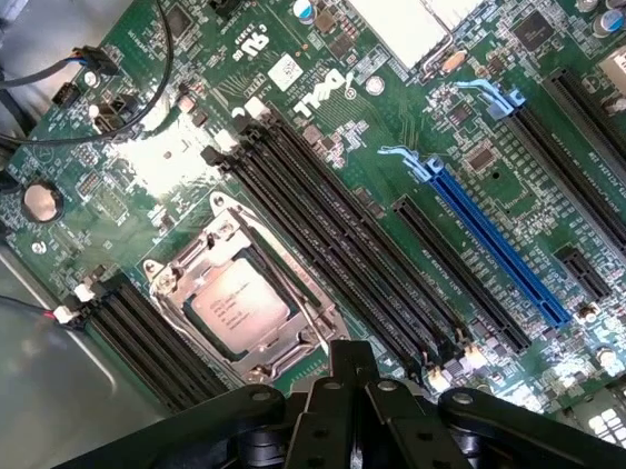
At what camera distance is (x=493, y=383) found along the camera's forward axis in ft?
0.71

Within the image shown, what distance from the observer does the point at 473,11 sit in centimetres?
17.6

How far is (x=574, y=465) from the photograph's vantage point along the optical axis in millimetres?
78

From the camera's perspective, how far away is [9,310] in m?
0.23

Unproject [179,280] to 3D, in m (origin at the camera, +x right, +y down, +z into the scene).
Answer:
(-0.070, 0.024, 0.231)

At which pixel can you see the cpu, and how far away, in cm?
[236, 305], 22.5 cm

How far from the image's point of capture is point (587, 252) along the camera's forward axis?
19.3 cm

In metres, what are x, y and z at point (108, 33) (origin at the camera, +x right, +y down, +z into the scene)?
(-0.100, -0.098, 0.213)

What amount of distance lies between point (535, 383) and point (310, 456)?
0.18 meters

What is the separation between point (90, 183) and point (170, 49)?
8.6 centimetres

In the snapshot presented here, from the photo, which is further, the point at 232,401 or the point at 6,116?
the point at 6,116

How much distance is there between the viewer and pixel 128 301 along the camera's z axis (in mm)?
242

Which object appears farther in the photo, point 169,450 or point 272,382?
point 272,382

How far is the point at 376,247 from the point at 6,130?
226 millimetres

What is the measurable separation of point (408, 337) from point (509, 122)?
108 mm

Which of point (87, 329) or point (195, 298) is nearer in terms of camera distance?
point (195, 298)

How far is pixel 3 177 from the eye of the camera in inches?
9.36

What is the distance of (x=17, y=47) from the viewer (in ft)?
0.79
